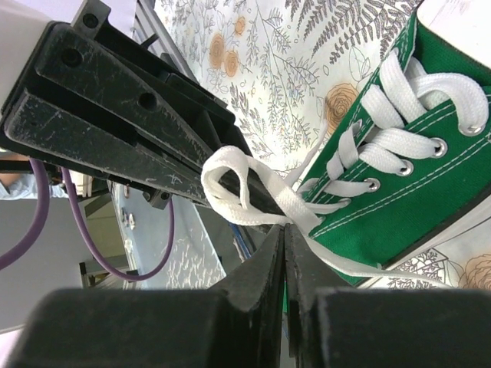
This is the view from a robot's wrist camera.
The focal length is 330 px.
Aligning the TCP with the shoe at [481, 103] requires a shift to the right.
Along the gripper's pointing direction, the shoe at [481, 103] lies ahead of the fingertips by 23 millimetres.
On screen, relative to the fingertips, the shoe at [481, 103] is higher.
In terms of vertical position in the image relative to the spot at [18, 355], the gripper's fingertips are further up.
